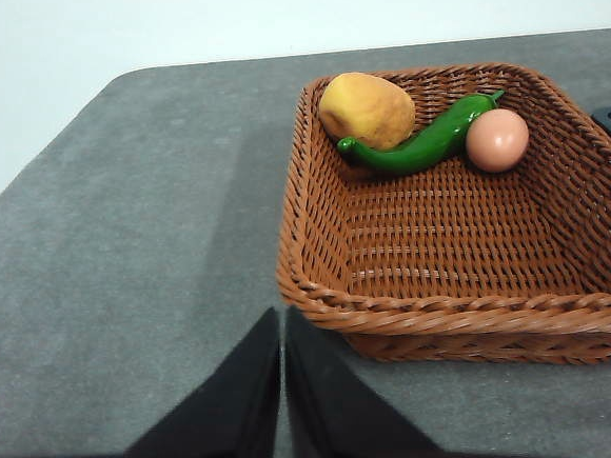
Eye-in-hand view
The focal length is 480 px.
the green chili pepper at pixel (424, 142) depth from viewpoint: 36.8 cm
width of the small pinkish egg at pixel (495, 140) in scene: 4.7 cm
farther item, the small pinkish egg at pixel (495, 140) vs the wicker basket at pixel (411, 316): The small pinkish egg
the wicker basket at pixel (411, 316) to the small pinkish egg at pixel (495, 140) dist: 20.3 cm
